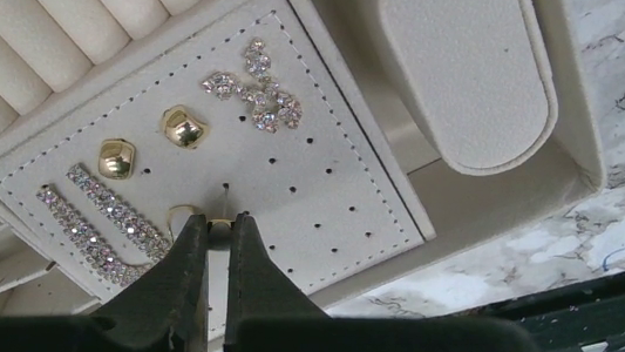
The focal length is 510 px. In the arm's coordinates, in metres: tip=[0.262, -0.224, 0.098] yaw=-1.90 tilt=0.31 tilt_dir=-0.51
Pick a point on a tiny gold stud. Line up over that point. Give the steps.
Tiny gold stud: at (117, 150)
Spot straight below the gripper: (223, 213)
Gap right in the picture ≈ -0.029 m
Gap up in the picture ≈ 0.023 m
Picture right, in the arm's axes = (cos(yaw), sin(yaw)) = (cos(-1.90), sin(-1.90)) = (-0.323, -0.946)
Picture up, in the arm's axes = (-sin(yaw), cos(yaw)) = (0.946, -0.323)
Move = gap right × picture right + gap up × picture up = -0.029 × (-0.323, -0.946) + 0.023 × (0.946, -0.323) = (0.031, 0.020) m
Target = tip + move = (0.262, -0.224) + (0.031, 0.020) = (0.293, -0.204) m
Distance to move = √(0.031² + 0.020²) = 0.037 m
Already lined up (within 0.02 m)? 0.037 ≥ 0.02, so no
